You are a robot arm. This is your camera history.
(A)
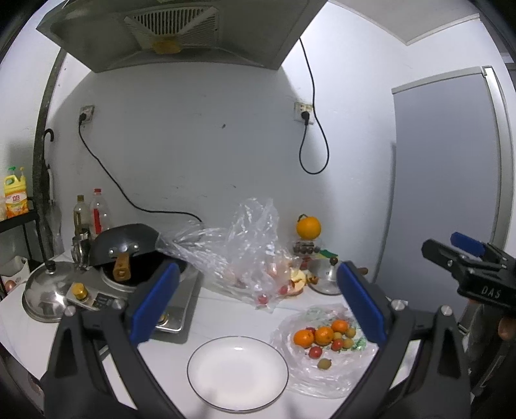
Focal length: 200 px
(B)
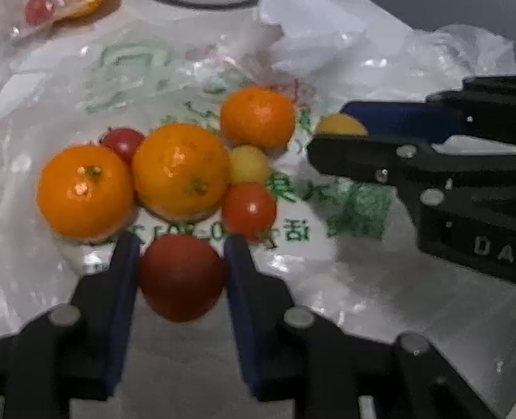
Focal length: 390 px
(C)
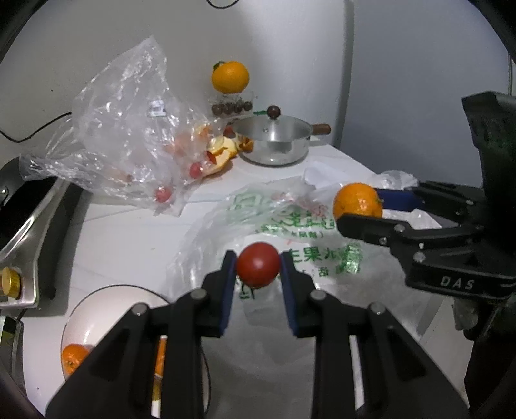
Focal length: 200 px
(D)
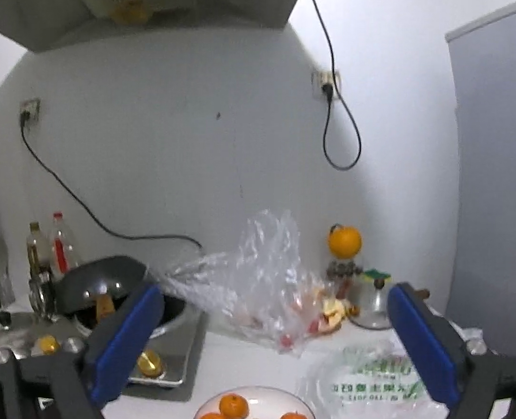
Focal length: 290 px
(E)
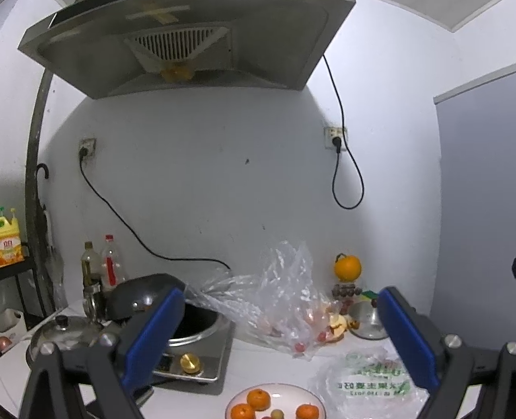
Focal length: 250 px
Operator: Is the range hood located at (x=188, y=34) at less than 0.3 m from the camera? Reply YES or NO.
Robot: NO
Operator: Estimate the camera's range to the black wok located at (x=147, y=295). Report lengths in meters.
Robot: 0.579 m
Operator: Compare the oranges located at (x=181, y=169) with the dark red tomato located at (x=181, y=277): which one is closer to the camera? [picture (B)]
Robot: the dark red tomato
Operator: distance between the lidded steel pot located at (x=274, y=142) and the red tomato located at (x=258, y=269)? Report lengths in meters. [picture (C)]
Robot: 0.282 m
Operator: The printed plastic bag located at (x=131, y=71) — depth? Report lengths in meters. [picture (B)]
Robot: 0.181 m
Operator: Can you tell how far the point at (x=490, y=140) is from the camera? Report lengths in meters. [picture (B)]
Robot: 0.154 m
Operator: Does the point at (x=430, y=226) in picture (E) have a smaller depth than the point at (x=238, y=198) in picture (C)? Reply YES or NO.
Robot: NO
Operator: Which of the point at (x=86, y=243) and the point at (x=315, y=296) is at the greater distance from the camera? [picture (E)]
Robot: the point at (x=86, y=243)
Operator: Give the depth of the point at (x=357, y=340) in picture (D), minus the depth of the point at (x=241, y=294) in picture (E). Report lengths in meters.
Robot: -0.103 m
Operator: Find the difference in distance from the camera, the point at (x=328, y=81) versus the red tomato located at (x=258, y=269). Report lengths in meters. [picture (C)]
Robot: 0.548 m
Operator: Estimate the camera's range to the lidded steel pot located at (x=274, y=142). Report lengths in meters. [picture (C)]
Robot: 0.342 m
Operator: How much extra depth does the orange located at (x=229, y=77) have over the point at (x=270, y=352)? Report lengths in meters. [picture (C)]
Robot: 0.247 m
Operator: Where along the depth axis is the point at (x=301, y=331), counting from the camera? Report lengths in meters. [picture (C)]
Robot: 0.065 m
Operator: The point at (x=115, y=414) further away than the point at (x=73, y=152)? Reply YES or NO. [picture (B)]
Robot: NO
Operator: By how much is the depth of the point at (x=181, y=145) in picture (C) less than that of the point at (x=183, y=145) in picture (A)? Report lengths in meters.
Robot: 0.401 m
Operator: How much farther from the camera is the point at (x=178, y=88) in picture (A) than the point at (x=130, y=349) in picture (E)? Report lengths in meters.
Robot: 0.586 m
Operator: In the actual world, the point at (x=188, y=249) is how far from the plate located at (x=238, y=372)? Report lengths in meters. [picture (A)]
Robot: 0.367 m
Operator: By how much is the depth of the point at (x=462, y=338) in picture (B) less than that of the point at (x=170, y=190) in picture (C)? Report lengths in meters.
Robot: 0.127 m
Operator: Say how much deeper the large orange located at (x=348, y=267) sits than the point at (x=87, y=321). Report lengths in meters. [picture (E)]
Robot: 0.202 m
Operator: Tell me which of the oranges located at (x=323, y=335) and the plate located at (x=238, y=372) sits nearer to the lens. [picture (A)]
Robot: the plate
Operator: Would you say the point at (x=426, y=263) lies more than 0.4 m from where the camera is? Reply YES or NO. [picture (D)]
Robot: YES
